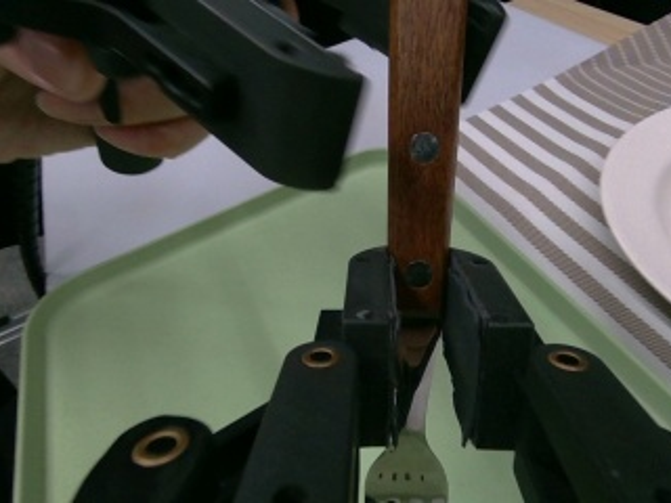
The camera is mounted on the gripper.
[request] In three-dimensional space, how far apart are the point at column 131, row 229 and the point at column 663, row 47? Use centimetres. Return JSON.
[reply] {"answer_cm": 45.8}
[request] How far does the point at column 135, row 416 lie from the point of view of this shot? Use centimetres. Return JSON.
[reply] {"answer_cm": 23.9}
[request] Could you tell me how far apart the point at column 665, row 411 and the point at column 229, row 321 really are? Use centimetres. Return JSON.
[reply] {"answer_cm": 21.9}
